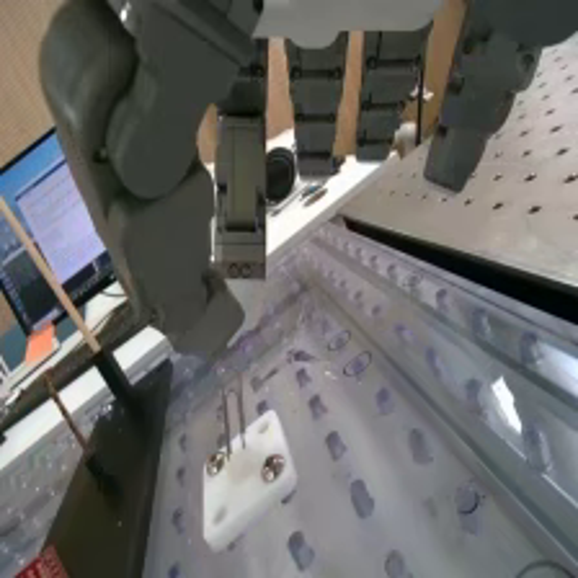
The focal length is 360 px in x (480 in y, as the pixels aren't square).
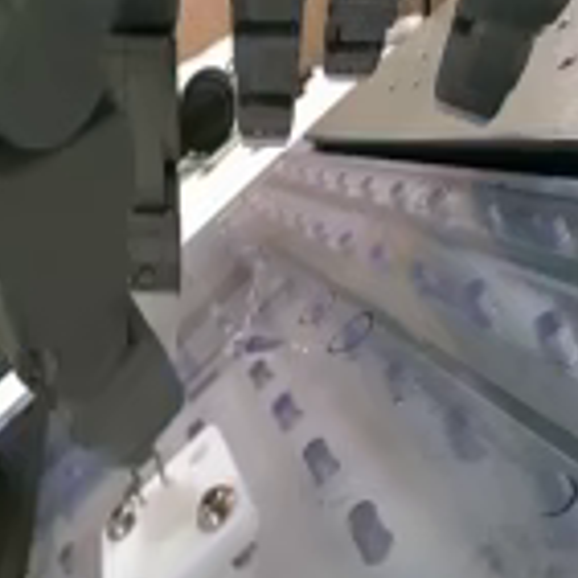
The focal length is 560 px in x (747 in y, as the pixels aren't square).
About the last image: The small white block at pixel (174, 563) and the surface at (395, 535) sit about 52 millimetres from each other.
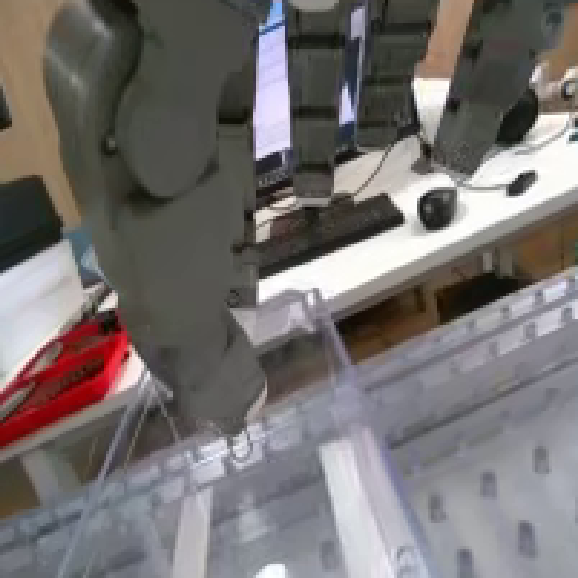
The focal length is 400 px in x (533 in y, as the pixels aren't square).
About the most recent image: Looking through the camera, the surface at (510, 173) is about 716 millimetres away.
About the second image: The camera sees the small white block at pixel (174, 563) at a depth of 128 millimetres.
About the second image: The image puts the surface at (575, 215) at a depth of 147 millimetres.
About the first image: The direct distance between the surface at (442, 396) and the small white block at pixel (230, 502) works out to 89 millimetres.
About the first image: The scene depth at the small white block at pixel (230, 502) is 143 millimetres.
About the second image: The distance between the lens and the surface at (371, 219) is 217 millimetres.
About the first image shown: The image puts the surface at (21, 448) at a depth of 627 millimetres.
